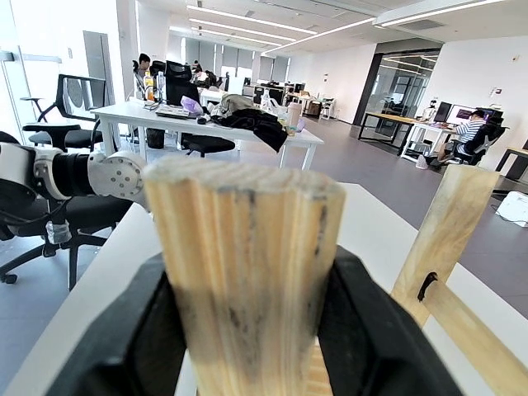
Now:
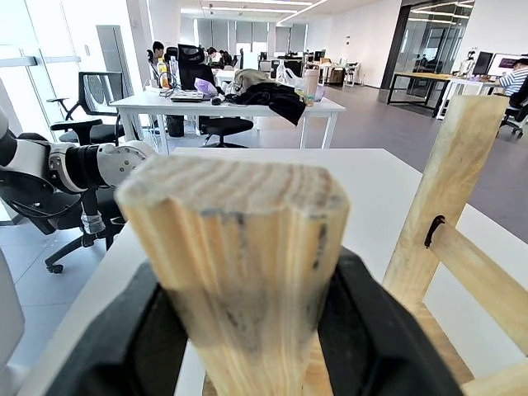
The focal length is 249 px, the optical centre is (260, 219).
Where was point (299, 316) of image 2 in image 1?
on the gripper
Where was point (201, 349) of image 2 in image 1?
on the gripper
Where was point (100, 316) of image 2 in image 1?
on the gripper
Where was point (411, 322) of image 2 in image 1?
on the gripper
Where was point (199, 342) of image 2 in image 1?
on the gripper
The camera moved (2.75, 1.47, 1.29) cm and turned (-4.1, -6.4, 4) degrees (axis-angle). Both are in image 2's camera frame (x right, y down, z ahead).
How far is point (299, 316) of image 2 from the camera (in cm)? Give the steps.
In image 1: it moves with the camera, so can't triangulate
Estimated depth ≈ 7.1 cm
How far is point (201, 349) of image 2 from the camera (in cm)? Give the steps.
In image 1: it moves with the camera, so can't triangulate
Estimated depth ≈ 7.7 cm
